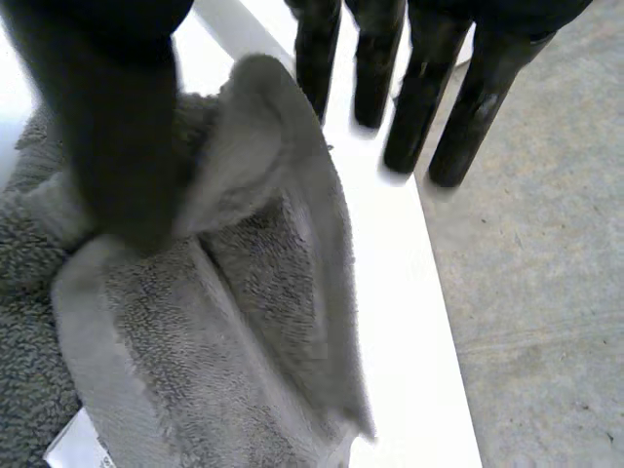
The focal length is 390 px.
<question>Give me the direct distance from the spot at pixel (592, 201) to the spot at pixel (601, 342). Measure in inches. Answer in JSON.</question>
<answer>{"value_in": 8.5}</answer>
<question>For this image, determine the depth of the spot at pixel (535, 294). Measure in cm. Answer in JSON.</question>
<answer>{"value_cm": 60.0}</answer>
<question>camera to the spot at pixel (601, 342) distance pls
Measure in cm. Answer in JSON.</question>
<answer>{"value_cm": 53.3}</answer>
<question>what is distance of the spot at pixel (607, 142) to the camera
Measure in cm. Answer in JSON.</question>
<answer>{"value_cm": 61.3}</answer>
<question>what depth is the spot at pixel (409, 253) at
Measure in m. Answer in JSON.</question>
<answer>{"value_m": 0.576}</answer>
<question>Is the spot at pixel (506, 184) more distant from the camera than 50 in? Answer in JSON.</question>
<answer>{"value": false}</answer>
